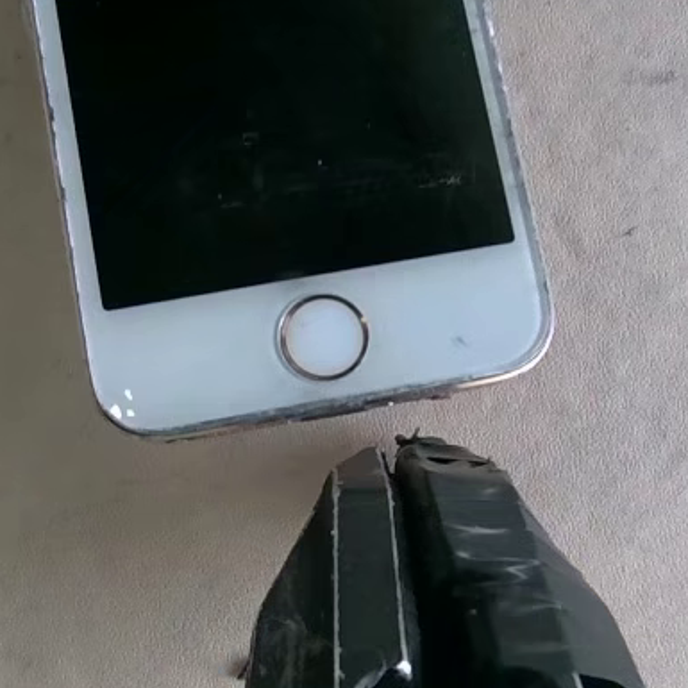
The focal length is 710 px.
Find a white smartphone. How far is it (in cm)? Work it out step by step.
Pixel: (302, 229)
Edge pixels: (66, 219), (513, 149)
Size in the image = sqrt((513 - 66)^2 + (219 - 149)^2) = 452 px
Actual size: about 5.6 cm
Depth = focal length * actual size / size in the image = 710 * 5.6 / 452 = 8.8 cm
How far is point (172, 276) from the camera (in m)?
0.09
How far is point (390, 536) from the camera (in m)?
0.08
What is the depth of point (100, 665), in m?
0.10
